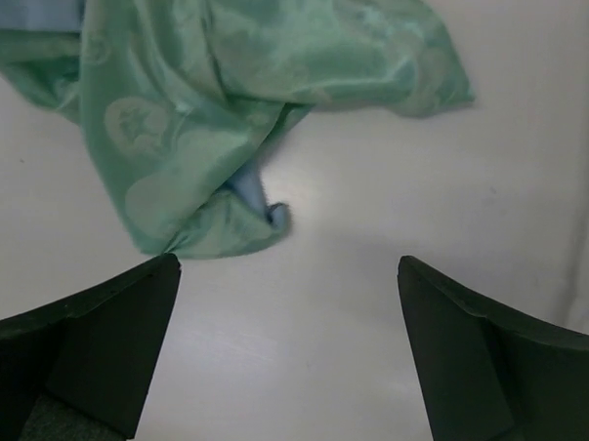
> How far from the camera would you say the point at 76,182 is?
42 centimetres
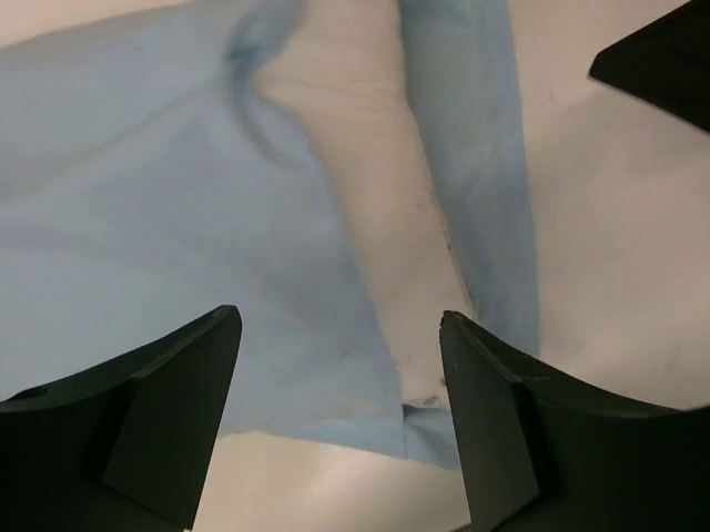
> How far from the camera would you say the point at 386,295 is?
39 centimetres
